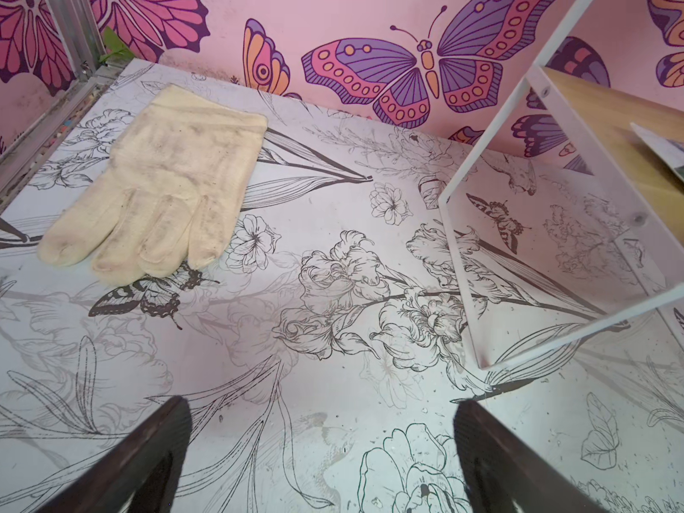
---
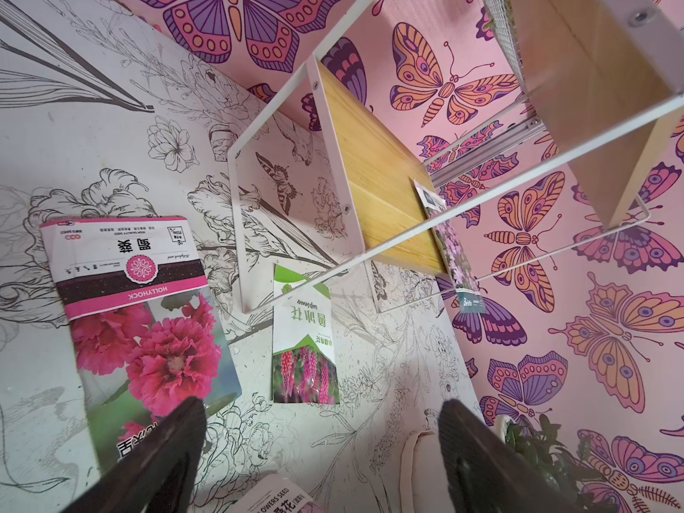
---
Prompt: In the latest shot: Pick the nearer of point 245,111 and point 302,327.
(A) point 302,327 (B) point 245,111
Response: (A)

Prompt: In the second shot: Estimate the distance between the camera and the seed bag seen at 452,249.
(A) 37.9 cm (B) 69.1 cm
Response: (A)

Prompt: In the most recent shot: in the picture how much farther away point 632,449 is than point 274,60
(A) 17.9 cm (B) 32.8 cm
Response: (A)

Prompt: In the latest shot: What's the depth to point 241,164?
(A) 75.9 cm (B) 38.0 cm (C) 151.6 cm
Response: (B)

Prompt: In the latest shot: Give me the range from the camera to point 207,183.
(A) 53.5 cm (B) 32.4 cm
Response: (B)

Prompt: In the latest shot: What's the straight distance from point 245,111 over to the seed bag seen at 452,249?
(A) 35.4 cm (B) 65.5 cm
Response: (A)

